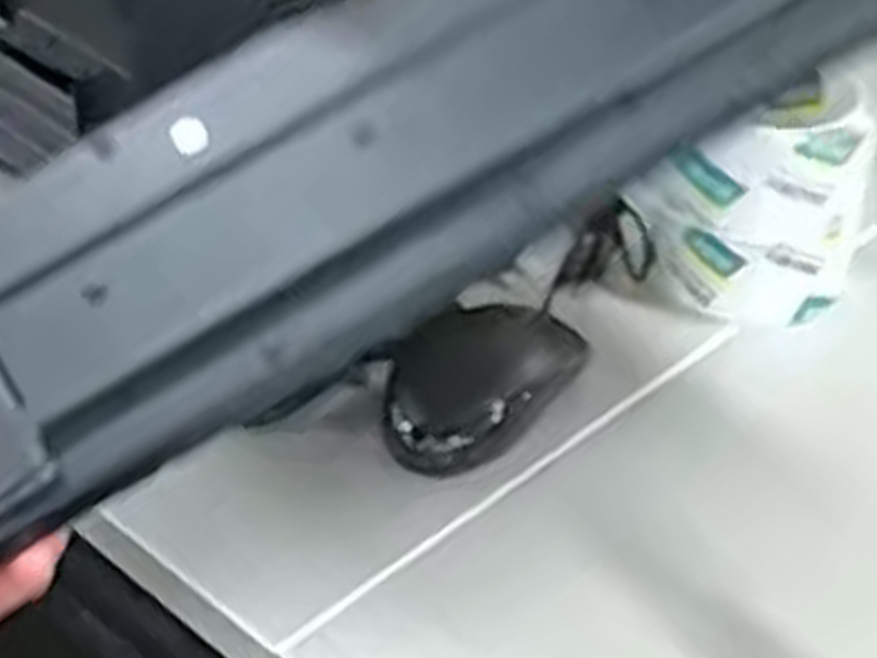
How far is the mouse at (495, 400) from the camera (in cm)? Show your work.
Edge pixels: (389, 360), (587, 360)
Physical size: about 8.4 cm
Apparent size = 587 - 389 = 198 px
Focal length: about 1540 px
Depth = focal length * physical size / apparent size = 1540 * 8.4 / 198 = 65.3 cm
